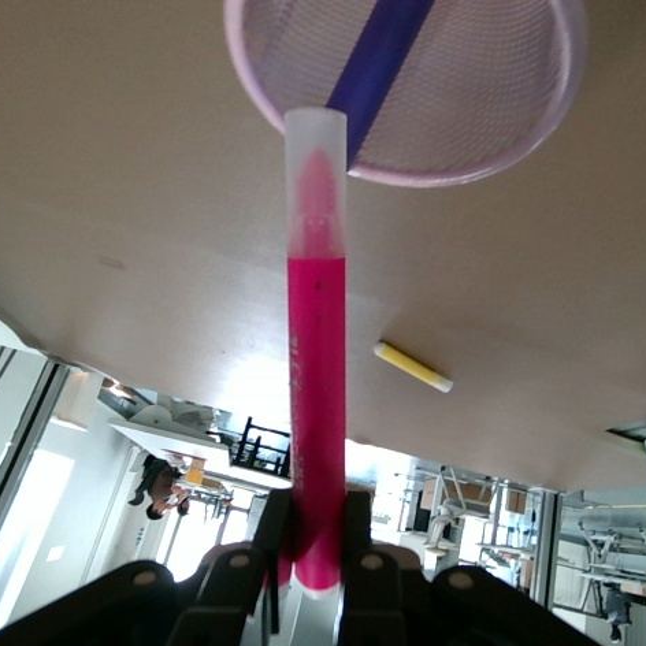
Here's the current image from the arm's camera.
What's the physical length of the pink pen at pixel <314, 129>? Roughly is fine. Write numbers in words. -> Twelve centimetres.
